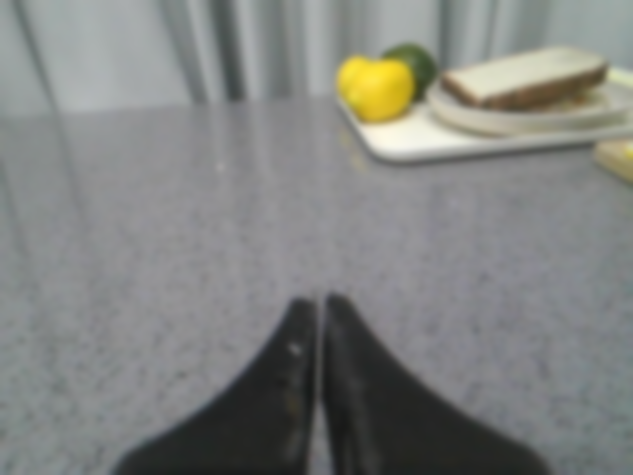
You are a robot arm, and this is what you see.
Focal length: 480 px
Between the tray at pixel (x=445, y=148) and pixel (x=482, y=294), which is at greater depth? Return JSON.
{"answer": "tray at pixel (x=445, y=148)"}

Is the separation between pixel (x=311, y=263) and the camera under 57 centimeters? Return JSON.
{"answer": true}

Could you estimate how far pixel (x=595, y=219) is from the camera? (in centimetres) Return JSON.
{"answer_cm": 30.2}

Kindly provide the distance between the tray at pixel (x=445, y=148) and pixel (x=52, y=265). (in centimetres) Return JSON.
{"answer_cm": 30.4}

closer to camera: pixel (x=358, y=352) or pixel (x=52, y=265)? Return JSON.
{"answer": "pixel (x=358, y=352)"}

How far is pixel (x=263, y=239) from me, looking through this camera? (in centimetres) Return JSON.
{"answer_cm": 31.2}

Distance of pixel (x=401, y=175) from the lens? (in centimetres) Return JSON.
{"answer_cm": 39.3}

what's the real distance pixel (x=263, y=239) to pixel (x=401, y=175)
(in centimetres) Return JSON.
{"answer_cm": 13.9}

